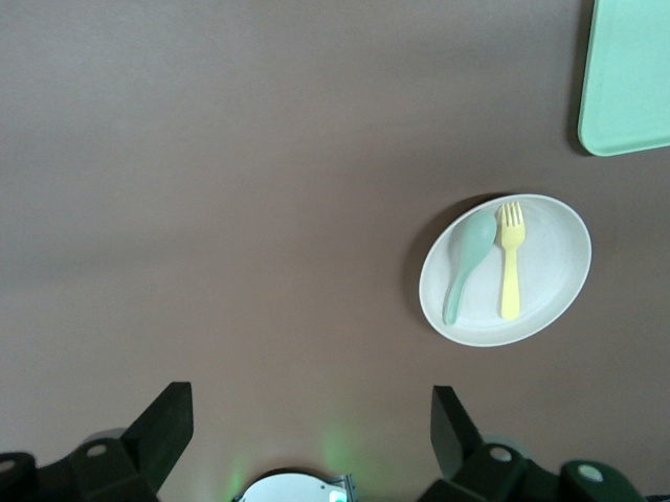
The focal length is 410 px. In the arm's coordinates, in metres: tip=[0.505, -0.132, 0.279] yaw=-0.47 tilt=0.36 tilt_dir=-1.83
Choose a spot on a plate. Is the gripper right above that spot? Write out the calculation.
Plate: pixel (550, 298)
Spot straight below the gripper: (306, 198)
Error right in the picture ≈ 0.293 m
Error up in the picture ≈ -0.138 m
Picture right, in the arm's axes = (cos(yaw), sin(yaw)) = (cos(-0.47), sin(-0.47)) = (0.892, -0.453)
Picture up, in the arm's axes = (-sin(yaw), cos(yaw)) = (0.453, 0.892)
Move = error right * picture right + error up * picture up = 0.293 * (0.892, -0.453) + (-0.138) * (0.453, 0.892) = (0.199, -0.256) m
Target = tip + move = (0.505, -0.132) + (0.199, -0.256) = (0.704, -0.388) m
Length of the move = sqrt(0.199^2 + (-0.256)^2) = 0.324 m
Lined up (within 0.02 m)? 0.324 >= 0.02, so no
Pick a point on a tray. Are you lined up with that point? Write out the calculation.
Tray: pixel (627, 74)
Spot straight below the gripper: (306, 198)
Error right in the picture ≈ 0.312 m
Error up in the picture ≈ 0.114 m
Picture right, in the arm's axes = (cos(yaw), sin(yaw)) = (cos(-0.47), sin(-0.47)) = (0.892, -0.453)
Picture up, in the arm's axes = (-sin(yaw), cos(yaw)) = (0.453, 0.892)
Move = error right * picture right + error up * picture up = 0.312 * (0.892, -0.453) + 0.114 * (0.453, 0.892) = (0.330, -0.040) m
Target = tip + move = (0.505, -0.132) + (0.330, -0.040) = (0.835, -0.172) m
Length of the move = sqrt(0.330^2 + (-0.040)^2) = 0.332 m
Lined up (within 0.02 m)? 0.332 >= 0.02, so no
